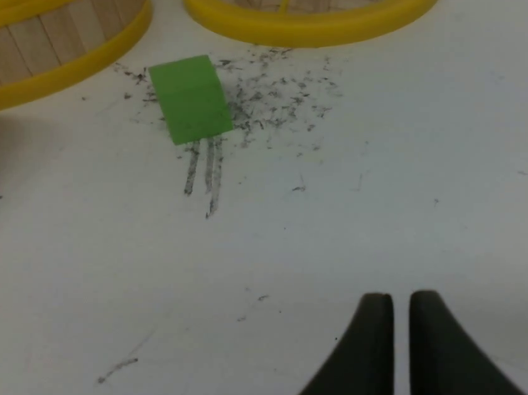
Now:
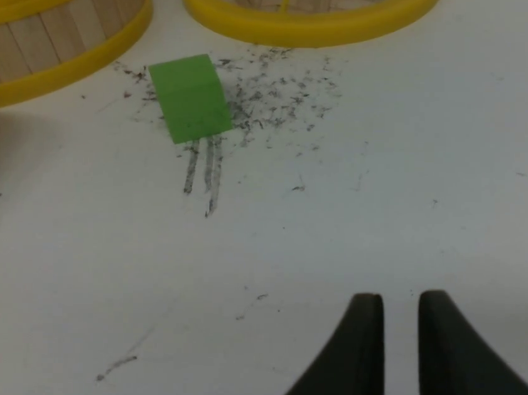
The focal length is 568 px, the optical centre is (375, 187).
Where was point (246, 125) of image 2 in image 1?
[246, 125]
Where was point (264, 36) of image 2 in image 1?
[263, 36]
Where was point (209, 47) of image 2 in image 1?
[209, 48]
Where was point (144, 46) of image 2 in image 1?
[144, 47]
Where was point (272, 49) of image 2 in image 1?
[272, 50]
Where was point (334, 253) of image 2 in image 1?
[336, 253]
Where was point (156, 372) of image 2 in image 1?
[157, 373]
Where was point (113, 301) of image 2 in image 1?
[114, 303]
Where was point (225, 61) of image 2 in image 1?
[225, 61]
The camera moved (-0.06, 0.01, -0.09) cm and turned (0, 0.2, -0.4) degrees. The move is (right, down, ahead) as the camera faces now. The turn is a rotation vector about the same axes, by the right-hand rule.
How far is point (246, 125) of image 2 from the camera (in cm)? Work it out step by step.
Same point in image 1: (246, 125)
Lens distortion: small
With the camera's turn undone = (246, 125) rotated by (0, -0.2, 0.4) degrees = (244, 124)
Parallax in x = 244 - 246 = -2 px, too small to triangulate
Depth by eye ≈ 34.6 cm
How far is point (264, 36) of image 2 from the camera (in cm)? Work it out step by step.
Same point in image 1: (263, 36)
Lens distortion: small
With the camera's turn undone = (263, 36) rotated by (0, -0.2, 0.4) degrees = (262, 35)
Parallax in x = 262 - 264 = -2 px, too small to triangulate
Depth by eye ≈ 40.8 cm
